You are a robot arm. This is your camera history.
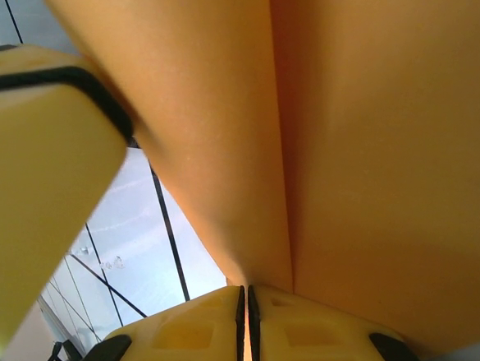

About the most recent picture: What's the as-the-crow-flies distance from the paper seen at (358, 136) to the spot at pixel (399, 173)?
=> 0.9 cm
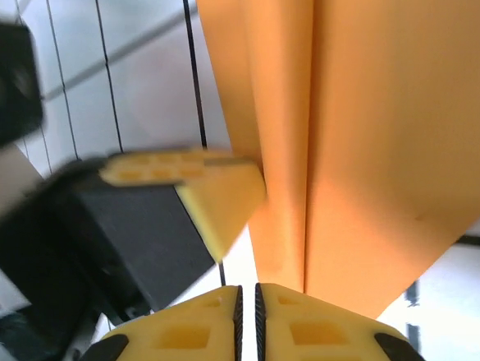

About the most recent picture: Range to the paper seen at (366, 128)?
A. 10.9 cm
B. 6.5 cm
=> A
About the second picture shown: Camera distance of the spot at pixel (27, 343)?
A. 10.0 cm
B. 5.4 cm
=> A
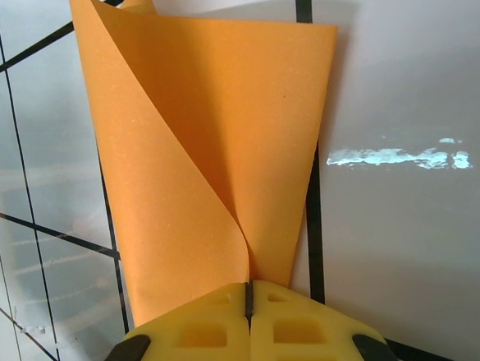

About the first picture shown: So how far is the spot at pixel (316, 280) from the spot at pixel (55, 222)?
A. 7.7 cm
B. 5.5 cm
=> B
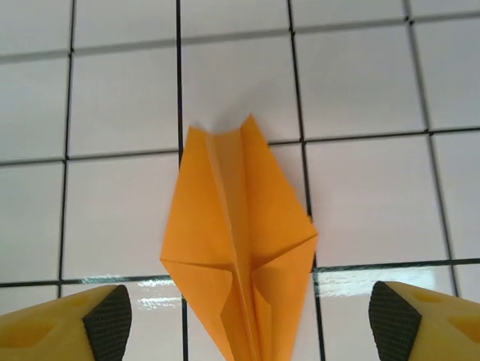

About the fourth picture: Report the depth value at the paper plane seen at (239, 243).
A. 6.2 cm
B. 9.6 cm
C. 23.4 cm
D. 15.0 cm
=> C
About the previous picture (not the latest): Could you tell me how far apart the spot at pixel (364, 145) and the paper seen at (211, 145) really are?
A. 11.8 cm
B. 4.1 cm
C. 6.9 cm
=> B
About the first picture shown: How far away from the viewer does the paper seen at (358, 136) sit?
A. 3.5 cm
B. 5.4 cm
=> B
